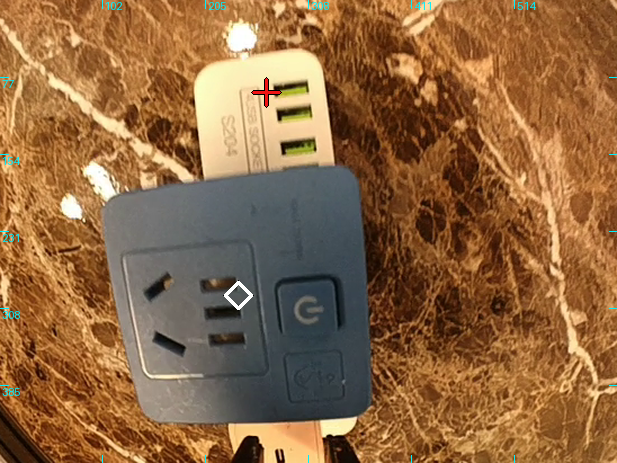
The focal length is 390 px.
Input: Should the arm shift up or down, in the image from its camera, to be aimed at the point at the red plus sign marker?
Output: up
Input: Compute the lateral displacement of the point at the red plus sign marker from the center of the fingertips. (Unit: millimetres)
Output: left by 11
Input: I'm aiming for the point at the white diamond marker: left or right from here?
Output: left
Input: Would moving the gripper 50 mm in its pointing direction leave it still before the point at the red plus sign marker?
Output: yes
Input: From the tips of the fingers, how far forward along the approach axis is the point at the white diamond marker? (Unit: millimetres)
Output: 8
